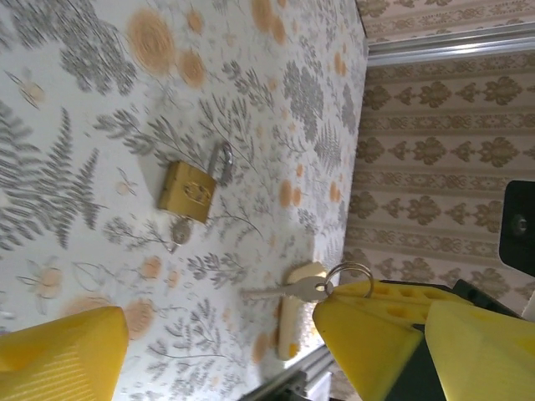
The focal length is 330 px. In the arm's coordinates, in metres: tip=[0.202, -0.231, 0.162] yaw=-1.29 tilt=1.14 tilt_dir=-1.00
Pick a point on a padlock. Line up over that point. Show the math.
Padlock: pixel (188, 190)
Going straight down, the gripper lands at: (1, 251)
Error right in the picture: about 0.117 m
Error up in the picture: about 0.014 m
Picture right, in the arm's axes = (cos(yaw), sin(yaw)) = (cos(-1.29), sin(-1.29)) = (0.277, -0.961)
Picture up, in the arm's axes = (-sin(yaw), cos(yaw)) = (0.961, 0.277)
Move = error right * picture right + error up * picture up = 0.117 * (0.277, -0.961) + 0.014 * (0.961, 0.277) = (0.046, -0.109) m
Target = tip + move = (0.202, -0.231) + (0.046, -0.109) = (0.248, -0.340) m
Distance to move = sqrt(0.046^2 + (-0.109)^2) = 0.118 m
Lined up already (within 0.02 m)? 0.118 >= 0.02, so no
